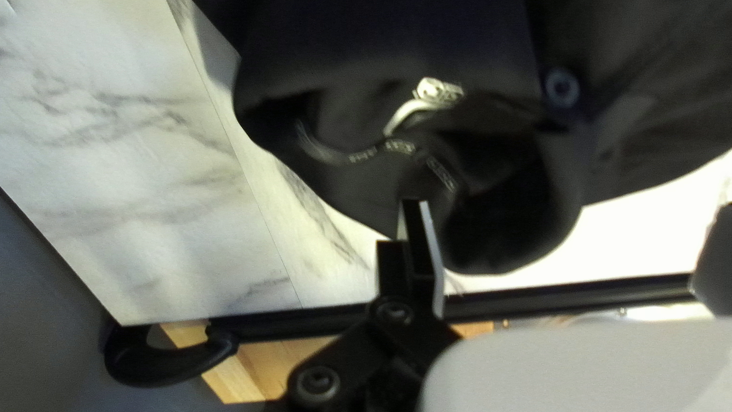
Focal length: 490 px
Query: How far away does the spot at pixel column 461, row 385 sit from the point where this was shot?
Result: 6.9 centimetres
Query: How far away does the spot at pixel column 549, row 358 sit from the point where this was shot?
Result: 7.2 centimetres
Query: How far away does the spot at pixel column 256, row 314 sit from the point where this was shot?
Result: 39.7 centimetres
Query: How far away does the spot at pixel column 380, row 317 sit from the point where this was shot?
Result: 10.0 centimetres
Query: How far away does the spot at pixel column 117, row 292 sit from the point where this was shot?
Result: 37.7 centimetres
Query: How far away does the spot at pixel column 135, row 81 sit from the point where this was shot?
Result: 25.6 centimetres
